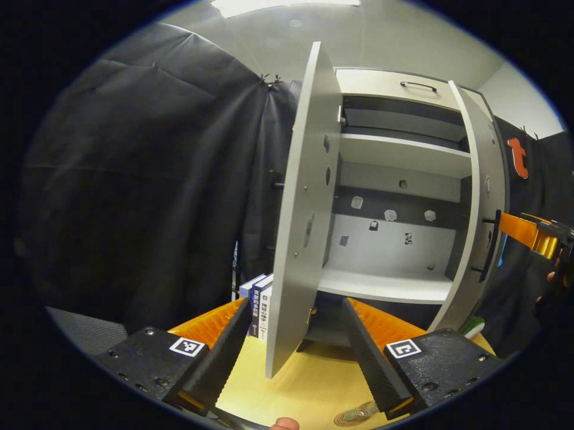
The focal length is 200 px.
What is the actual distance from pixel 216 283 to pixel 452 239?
3.234 feet

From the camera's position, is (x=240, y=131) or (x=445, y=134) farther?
(x=240, y=131)

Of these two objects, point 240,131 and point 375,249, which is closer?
point 375,249

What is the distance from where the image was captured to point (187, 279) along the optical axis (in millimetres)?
597

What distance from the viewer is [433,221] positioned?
557 millimetres

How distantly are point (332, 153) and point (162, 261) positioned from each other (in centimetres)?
59.1

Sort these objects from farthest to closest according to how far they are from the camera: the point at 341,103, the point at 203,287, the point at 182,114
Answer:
the point at 203,287 → the point at 182,114 → the point at 341,103

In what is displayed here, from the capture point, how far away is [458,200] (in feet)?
1.671

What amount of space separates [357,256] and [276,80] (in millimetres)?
1161

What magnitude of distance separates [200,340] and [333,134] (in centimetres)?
42.4

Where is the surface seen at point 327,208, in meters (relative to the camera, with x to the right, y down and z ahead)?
(0.084, -0.015, 0.392)

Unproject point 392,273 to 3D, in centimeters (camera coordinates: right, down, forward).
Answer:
(37.9, 24.2, 58.6)

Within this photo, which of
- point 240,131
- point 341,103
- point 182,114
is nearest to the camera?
point 341,103

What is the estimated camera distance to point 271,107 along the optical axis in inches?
34.76

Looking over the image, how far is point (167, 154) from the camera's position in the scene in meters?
0.473

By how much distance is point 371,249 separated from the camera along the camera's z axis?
2.152ft

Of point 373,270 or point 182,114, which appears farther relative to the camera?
point 373,270

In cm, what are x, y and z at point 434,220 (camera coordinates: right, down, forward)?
(54.5, 1.9, 55.4)

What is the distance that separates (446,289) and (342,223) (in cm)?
47.5

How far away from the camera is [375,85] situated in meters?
0.384

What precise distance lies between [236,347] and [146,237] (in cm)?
51.7

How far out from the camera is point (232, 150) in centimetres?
75.7

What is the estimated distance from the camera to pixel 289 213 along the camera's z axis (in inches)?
8.40
